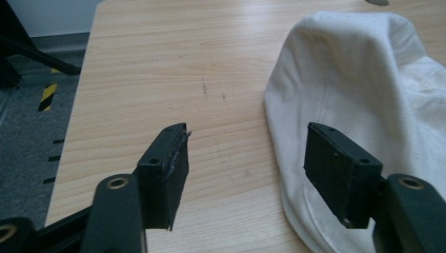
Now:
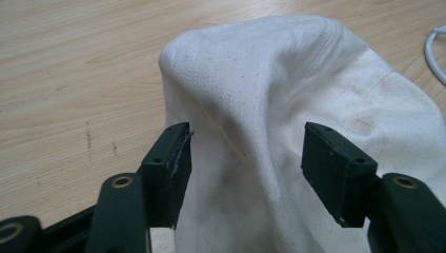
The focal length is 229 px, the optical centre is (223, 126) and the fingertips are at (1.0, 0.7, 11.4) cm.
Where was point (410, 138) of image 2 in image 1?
out of view
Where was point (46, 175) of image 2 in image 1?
[175, 104]
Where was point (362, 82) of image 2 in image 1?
[422, 72]
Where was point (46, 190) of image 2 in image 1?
[176, 112]
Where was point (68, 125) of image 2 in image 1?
[189, 78]
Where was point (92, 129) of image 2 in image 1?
[206, 83]
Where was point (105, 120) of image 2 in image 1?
[216, 80]
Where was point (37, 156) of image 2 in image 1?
[168, 92]
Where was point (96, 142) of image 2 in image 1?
[210, 91]
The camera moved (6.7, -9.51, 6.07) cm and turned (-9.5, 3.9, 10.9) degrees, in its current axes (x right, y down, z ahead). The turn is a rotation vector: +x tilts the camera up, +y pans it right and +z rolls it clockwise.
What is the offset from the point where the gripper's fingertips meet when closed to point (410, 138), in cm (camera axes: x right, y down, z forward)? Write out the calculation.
In image 1: out of view, so can't triangulate
Depth by eye ≈ 14.9 cm
Right of the camera = (x − centre x) × depth / focal length = (410 − 223) × 14.9 / 229 = 12.2 cm
Down from the camera = (y − centre y) × depth / focal length = (138 − 126) × 14.9 / 229 = 0.8 cm
Offset = (right, down, depth) − fingertips = (12.2, 0.8, 14.9) − (1.0, 0.7, 11.4) = (11.2, 0.1, 3.5) cm
Between the fingers? no
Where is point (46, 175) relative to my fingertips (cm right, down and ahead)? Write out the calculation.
In image 1: (175, 104)
Lens distortion: small
With the camera's turn undone = (175, 104) rotated by (9.5, -3.9, -10.9) degrees = (150, 76)
Shift in x = 150 − 46 = 104 px
Pixels from centre = 150 − 223 = -73 px
Depth = (focal length × move right − pixels from centre × move ahead) / shift = (229 × 6.7 − (-73) × 6.07) / 104 = (1534.3 − (-443.11)) / 104 = 1977.41 / 104 = 19.0 cm
Right of the camera = (x − centre x) × depth / focal length = (46 − 223) × 19.0 / 229 = -14.7 cm
Down from the camera = (y − centre y) × depth / focal length = (175 − 126) × 19.0 / 229 = 4.1 cm
Offset = (right, down, depth) − fingertips = (-14.7, 4.1, 19.0) − (1.0, 0.7, 11.4) = (-15.7, 3.4, 7.6) cm
Between the fingers? no
